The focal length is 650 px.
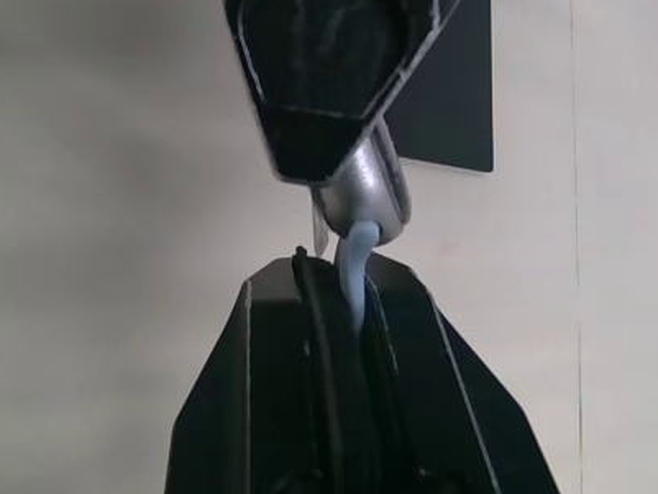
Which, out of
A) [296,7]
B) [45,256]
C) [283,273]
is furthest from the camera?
[45,256]

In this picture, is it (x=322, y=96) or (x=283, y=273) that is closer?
(x=322, y=96)

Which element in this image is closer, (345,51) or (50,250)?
(345,51)

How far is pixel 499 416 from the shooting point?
0.067m

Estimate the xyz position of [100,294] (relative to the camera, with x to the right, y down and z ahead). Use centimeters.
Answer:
(-4.9, 1.0, 13.5)

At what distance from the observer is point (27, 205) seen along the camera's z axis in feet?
0.409

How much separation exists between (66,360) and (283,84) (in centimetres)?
9.5

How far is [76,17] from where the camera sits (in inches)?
5.14

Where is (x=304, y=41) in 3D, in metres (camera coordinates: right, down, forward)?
(-0.002, -0.019, 0.059)

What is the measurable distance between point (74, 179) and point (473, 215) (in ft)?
0.470

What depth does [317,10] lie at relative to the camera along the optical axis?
58 mm

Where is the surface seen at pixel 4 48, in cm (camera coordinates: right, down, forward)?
(-6.6, -4.0, 12.1)

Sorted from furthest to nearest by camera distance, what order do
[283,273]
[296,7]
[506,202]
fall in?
[506,202]
[283,273]
[296,7]

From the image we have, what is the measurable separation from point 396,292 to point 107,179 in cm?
8.4

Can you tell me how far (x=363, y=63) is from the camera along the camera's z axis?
0.061 meters

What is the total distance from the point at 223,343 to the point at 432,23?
4.1 centimetres

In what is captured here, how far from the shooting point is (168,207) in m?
0.145

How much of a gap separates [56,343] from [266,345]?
0.258 ft

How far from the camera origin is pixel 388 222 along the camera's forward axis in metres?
0.081

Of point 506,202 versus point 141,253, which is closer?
point 141,253

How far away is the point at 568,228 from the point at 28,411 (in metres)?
0.219

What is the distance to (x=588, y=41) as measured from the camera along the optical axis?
28.7cm

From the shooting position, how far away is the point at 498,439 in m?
0.065
